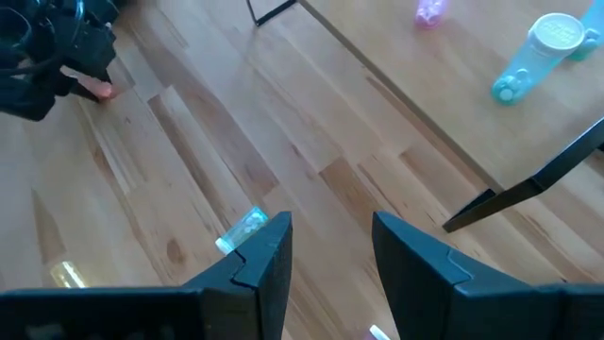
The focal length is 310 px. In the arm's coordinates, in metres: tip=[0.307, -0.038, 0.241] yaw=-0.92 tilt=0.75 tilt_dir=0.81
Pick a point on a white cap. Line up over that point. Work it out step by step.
White cap: at (557, 33)
Where the gripper would land: (351, 270)
Gap right in the image: about 0.127 m
Gap up in the image: about 0.116 m
Image right, in the arm's axes = (cos(yaw), sin(yaw)) = (cos(-0.92), sin(-0.92)) = (0.606, -0.796)
Image up, in the arm's axes = (-sin(yaw), cos(yaw)) = (0.796, 0.606)
Move = gap right * image right + gap up * image up = 0.127 * (0.606, -0.796) + 0.116 * (0.796, 0.606) = (0.169, -0.031) m
Target = tip + move = (0.307, -0.038) + (0.169, -0.031) = (0.476, -0.069) m
Length of the move = sqrt(0.169^2 + (-0.031)^2) = 0.172 m
Lined up before moving (within 0.02 m)? 0.172 >= 0.02, so no
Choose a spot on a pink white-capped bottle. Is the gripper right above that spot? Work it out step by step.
Pink white-capped bottle: at (425, 14)
Where the gripper would land: (351, 270)
Gap right in the image: about 0.072 m
Gap up in the image: about 0.189 m
Image right, in the arm's axes = (cos(yaw), sin(yaw)) = (cos(-0.92), sin(-0.92)) = (0.606, -0.796)
Image up, in the arm's axes = (-sin(yaw), cos(yaw)) = (0.796, 0.606)
Move = gap right * image right + gap up * image up = 0.072 * (0.606, -0.796) + 0.189 * (0.796, 0.606) = (0.194, 0.057) m
Target = tip + move = (0.307, -0.038) + (0.194, 0.057) = (0.501, 0.019) m
Length of the move = sqrt(0.194^2 + 0.057^2) = 0.202 m
Lined up (within 0.02 m)? 0.202 >= 0.02, so no
